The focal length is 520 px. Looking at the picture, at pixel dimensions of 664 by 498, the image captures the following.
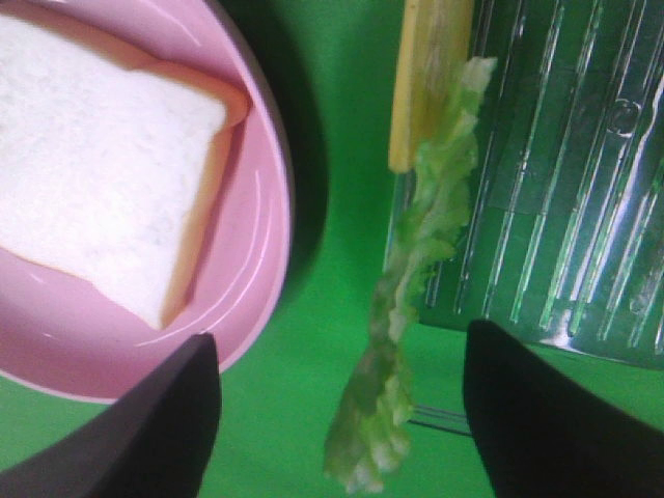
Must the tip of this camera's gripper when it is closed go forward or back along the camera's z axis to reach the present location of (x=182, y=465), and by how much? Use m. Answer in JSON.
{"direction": "back", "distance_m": 0.025}

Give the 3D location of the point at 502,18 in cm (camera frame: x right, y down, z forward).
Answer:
(5.6, -7.0, 17.1)

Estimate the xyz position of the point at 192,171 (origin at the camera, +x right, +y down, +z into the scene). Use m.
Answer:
(-0.052, -0.022, 0.191)

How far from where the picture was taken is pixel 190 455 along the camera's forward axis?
3.92 inches

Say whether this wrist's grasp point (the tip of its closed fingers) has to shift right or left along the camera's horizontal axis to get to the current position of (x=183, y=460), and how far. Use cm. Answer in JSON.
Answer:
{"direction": "left", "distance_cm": 2.8}

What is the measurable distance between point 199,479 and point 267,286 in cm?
10.1

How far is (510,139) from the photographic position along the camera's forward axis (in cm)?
18.4

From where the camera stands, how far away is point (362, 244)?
0.699ft

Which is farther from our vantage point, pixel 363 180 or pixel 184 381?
pixel 363 180

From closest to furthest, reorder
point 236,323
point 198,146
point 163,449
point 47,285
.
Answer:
point 163,449, point 198,146, point 236,323, point 47,285

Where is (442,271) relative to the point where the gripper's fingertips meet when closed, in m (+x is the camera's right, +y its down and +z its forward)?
(0.044, -0.015, 0.088)

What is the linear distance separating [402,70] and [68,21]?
143 millimetres

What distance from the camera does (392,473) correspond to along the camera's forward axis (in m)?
0.256

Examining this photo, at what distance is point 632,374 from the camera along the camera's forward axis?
0.682ft

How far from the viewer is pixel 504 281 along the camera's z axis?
20.4 centimetres

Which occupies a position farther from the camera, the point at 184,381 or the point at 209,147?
the point at 209,147

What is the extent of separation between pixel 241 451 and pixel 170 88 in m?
0.191

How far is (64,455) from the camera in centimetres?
7.2

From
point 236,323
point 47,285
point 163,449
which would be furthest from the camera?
point 47,285

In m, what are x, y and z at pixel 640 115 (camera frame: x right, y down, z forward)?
(0.101, -0.038, 0.172)

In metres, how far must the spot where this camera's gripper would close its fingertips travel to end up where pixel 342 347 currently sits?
0.116

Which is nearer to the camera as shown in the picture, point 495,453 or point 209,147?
point 495,453

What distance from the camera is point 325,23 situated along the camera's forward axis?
0.185m

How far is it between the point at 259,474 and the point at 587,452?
24.3cm

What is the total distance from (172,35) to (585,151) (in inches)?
5.95

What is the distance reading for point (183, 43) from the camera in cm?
18.7

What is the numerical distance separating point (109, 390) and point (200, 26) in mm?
165
